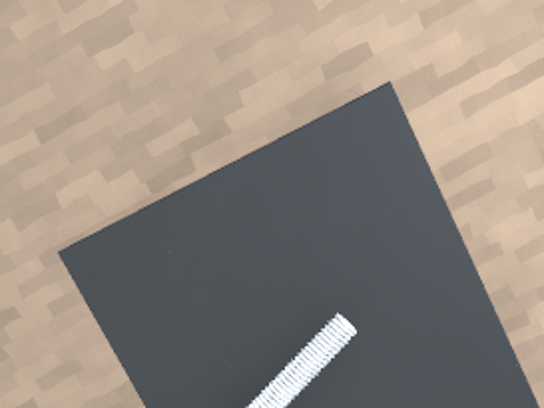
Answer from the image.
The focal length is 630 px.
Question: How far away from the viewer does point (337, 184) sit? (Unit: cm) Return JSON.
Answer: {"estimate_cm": 26.1}

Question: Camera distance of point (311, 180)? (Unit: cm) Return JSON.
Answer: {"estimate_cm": 26.1}

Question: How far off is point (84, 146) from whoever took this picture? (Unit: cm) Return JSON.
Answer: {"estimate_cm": 34.3}

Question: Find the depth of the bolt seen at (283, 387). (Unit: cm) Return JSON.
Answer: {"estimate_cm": 25.3}

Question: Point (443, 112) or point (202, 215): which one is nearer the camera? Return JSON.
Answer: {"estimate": "point (202, 215)"}

